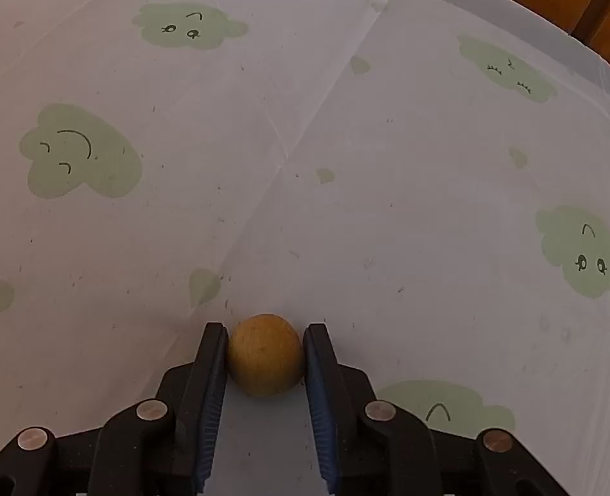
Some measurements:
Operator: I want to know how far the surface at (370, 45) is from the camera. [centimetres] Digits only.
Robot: 19.3
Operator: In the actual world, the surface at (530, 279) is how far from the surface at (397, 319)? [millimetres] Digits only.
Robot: 66
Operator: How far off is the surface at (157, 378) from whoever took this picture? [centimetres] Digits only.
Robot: 11.4
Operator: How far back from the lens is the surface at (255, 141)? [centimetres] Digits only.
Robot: 15.7
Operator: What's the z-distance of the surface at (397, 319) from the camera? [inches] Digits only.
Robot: 5.3
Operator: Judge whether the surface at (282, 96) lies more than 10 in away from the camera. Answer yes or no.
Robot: no
